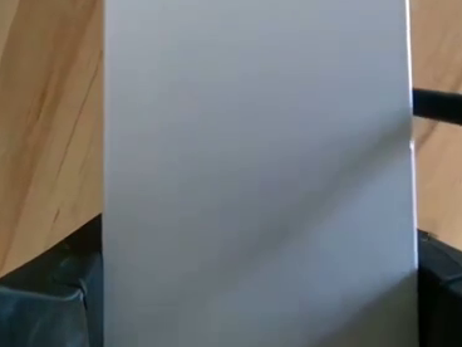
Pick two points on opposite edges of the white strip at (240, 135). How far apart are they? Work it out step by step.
Real size ≈ 5.1 cm
Opposite edges: (106, 135), (409, 135)
Size in the image = 409 - 106 = 303 px
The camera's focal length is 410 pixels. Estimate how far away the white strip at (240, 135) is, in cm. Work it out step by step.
Distance = focal length · real size / size in the image = 410 · 5.1 / 303 = 6.9 cm
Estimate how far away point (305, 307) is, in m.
0.07
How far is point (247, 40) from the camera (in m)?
0.07
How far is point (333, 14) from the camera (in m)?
0.07
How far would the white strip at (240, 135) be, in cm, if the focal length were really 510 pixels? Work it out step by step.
Distance = focal length · real size / size in the image = 510 · 5.1 / 303 = 8.6 cm
